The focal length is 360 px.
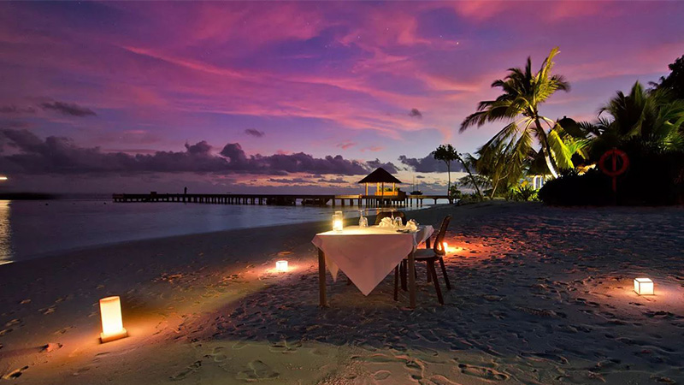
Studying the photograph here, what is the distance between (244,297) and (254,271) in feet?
5.18

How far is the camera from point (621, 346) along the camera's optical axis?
2725mm

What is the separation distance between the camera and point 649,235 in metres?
7.14

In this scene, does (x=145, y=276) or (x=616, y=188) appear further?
(x=616, y=188)

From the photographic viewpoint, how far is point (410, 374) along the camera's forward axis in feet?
7.85

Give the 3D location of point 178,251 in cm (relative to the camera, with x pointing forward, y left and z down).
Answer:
(859, 385, 140)

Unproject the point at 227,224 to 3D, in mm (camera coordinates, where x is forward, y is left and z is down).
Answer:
(21422, 6705, 1883)

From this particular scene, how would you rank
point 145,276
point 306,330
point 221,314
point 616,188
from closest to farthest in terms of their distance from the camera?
point 306,330 < point 221,314 < point 145,276 < point 616,188

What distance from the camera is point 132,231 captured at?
58.2 ft

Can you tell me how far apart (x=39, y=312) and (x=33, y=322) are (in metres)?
0.41

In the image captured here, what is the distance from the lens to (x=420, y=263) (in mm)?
6137

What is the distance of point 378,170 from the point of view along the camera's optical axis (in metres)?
26.6

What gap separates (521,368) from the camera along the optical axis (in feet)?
8.02

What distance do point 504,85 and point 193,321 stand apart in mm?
14608

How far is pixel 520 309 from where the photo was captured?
3613 millimetres

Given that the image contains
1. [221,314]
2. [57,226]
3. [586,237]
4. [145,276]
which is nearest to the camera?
[221,314]

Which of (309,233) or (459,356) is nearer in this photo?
(459,356)

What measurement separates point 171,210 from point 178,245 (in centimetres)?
3426

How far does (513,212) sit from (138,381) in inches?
449

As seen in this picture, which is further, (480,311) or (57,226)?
(57,226)

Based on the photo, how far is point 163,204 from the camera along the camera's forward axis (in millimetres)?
61938

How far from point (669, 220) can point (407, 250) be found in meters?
8.07

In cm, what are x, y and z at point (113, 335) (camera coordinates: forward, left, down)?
(326, 204, 128)
